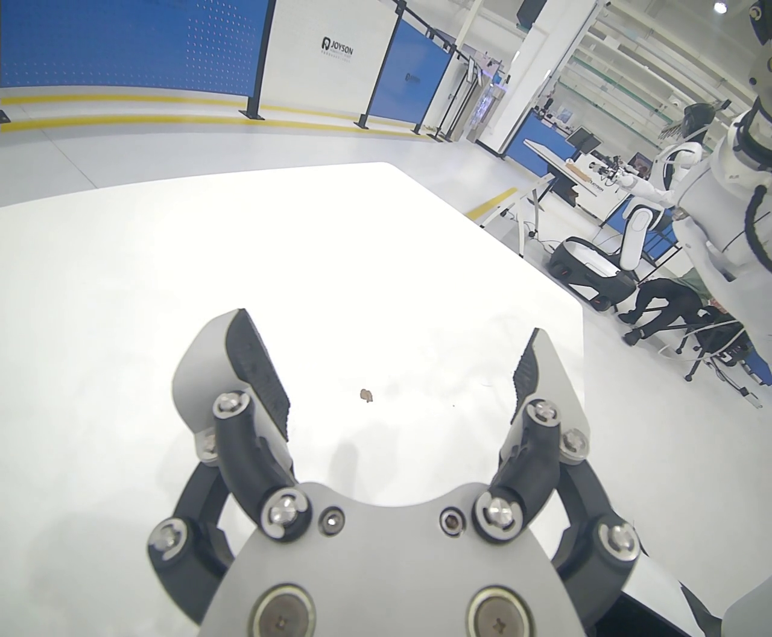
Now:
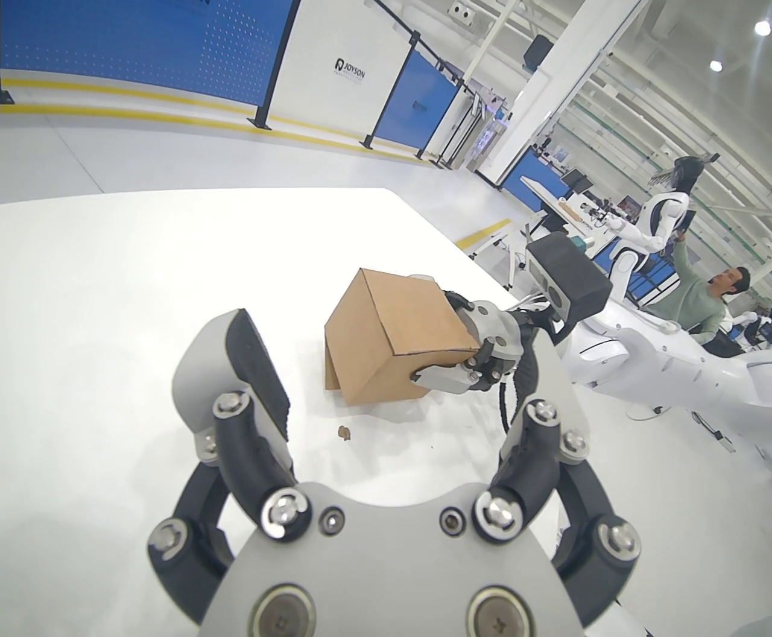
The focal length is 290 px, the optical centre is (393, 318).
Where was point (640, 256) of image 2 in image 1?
[655, 212]
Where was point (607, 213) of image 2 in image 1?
[617, 171]
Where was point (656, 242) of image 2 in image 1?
[670, 197]
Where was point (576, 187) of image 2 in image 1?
[583, 147]
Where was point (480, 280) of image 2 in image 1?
[491, 252]
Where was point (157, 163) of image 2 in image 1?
[156, 166]
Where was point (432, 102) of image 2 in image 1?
[425, 72]
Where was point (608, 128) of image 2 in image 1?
[613, 83]
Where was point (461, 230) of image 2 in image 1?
[467, 202]
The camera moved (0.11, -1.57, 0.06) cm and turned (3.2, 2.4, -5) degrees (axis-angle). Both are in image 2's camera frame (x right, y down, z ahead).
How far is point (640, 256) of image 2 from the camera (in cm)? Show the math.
Same point in image 1: (655, 212)
Lens distortion: too large to triangulate
Depth by eye ≈ 206.8 cm
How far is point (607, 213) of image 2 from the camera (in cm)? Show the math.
Same point in image 1: (617, 171)
Lens distortion: too large to triangulate
Depth by eye ≈ 190.2 cm
